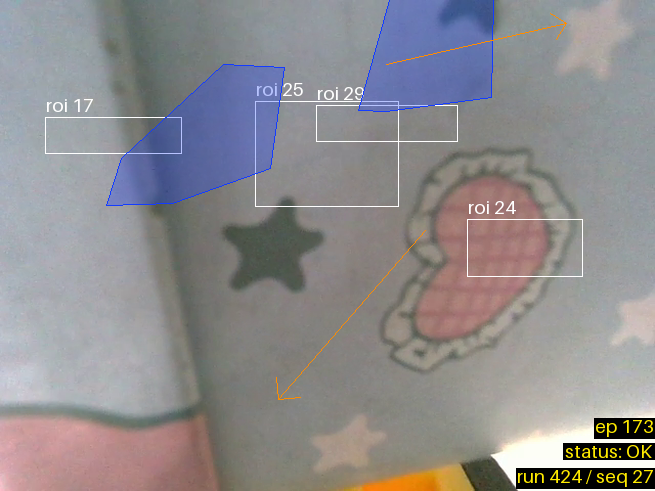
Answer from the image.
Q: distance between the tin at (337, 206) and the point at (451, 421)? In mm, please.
That's roughly 36 millimeters.
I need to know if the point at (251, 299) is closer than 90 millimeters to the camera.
Yes.
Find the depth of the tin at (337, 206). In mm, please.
Looks like 50 millimeters.
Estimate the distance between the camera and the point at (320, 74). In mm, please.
I'd say 44 millimeters.
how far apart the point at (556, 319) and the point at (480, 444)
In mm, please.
About 22 millimeters, straight-line.
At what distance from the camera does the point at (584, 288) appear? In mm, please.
Roughly 60 millimeters from the viewpoint.
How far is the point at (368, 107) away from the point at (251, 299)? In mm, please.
Straight line: 28 millimeters.
